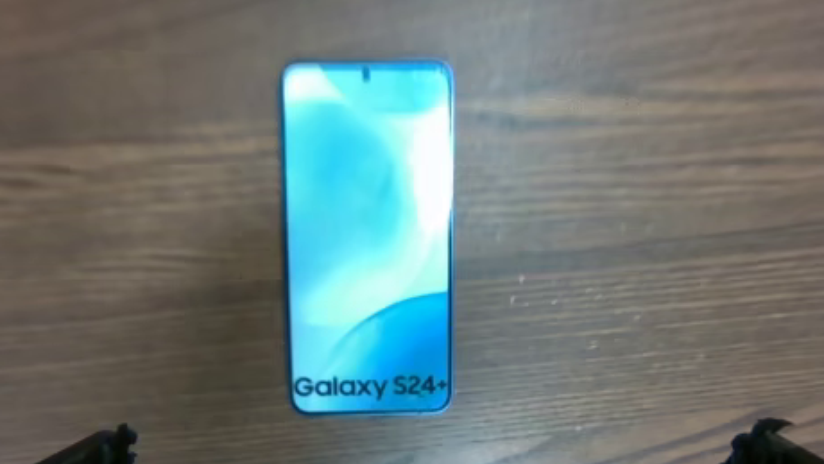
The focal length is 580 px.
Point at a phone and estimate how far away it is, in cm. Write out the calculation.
Pixel: (368, 108)
Endpoints: (367, 61), (367, 412)
Size in the image = 412 - 61 = 351 px
Physical size ≈ 15.8 cm
Depth = focal length * physical size / size in the image = 580 * 15.8 / 351 = 26.1 cm
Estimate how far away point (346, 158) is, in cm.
25.7
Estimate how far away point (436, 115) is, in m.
0.26
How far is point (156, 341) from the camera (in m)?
0.27
